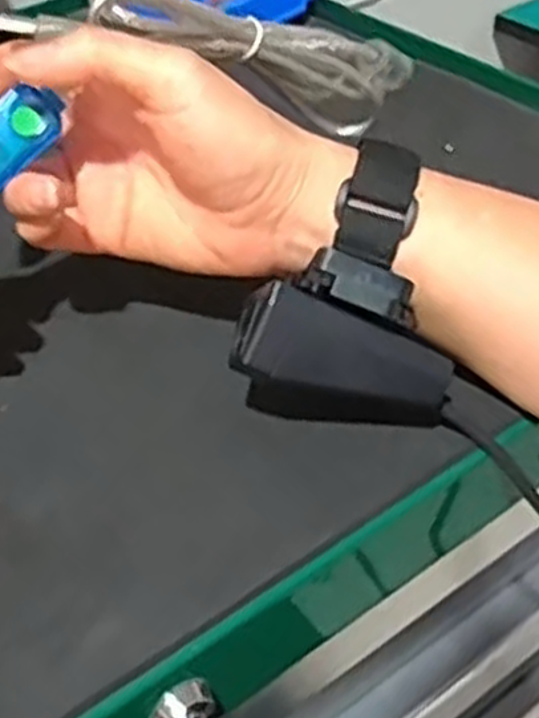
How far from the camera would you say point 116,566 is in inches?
12.67

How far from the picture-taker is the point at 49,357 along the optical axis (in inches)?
16.04

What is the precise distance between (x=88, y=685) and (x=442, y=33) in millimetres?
776

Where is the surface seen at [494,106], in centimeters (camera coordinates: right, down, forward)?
(12.6, -14.2, 55.7)

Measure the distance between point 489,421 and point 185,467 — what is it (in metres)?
0.115

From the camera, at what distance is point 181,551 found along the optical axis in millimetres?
329

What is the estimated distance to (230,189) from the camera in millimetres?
337

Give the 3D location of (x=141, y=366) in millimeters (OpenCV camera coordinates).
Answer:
(-52, 3, 400)

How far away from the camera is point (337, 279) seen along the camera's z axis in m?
0.332

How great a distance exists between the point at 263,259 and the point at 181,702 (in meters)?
0.152

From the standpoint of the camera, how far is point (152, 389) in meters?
0.389

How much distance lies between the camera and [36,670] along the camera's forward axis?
11.68 inches

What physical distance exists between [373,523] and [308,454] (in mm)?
35

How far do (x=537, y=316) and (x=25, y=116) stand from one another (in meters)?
0.192

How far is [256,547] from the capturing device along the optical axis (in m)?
0.335

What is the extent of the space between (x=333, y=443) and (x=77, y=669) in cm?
12.1

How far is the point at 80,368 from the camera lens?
40.1cm

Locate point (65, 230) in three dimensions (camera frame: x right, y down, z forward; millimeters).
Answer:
(-79, -50, 379)
